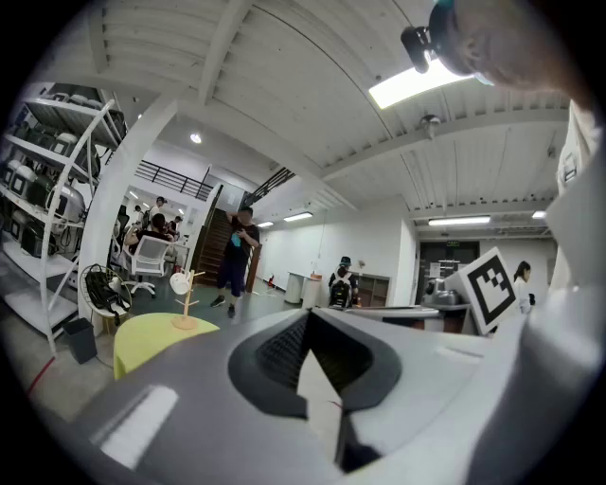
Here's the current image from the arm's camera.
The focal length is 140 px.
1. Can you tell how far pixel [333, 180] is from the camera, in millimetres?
2432 millimetres
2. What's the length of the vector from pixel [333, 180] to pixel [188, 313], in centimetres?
304.8 centimetres
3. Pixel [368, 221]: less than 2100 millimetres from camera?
Nope
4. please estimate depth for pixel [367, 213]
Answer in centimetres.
284.4 centimetres
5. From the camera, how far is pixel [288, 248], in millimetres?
4665 millimetres
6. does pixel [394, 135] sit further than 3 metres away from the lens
Nope
